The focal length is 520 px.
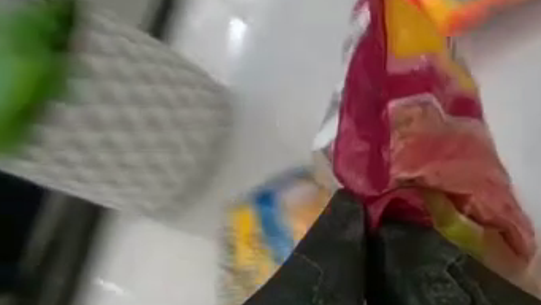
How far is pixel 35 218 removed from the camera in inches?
92.65

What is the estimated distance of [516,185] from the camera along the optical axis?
0.789ft

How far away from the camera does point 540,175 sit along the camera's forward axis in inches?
9.19

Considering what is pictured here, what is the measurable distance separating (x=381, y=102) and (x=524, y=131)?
0.180 meters

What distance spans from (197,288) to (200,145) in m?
0.099

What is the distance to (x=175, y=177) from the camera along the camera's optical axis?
37.7 cm

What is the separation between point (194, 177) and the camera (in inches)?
15.25

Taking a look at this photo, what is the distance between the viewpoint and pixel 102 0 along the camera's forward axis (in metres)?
2.860

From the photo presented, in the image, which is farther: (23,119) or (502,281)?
(23,119)

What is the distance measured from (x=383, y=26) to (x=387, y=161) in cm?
3.0

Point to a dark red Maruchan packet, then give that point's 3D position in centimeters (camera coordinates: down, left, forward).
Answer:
[414,135], at (-0.3, -2.8, 9.9)

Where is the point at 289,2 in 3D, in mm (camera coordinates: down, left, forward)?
(-122, -16, 411)

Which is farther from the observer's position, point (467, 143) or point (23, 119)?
point (23, 119)

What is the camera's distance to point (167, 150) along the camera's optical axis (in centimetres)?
36.4

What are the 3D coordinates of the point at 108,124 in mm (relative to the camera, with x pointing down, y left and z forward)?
(-18, 100, 334)

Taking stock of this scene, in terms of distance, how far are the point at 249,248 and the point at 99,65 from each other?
14.4 cm

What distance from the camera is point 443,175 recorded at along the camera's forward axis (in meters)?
0.098

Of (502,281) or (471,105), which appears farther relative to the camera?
(471,105)
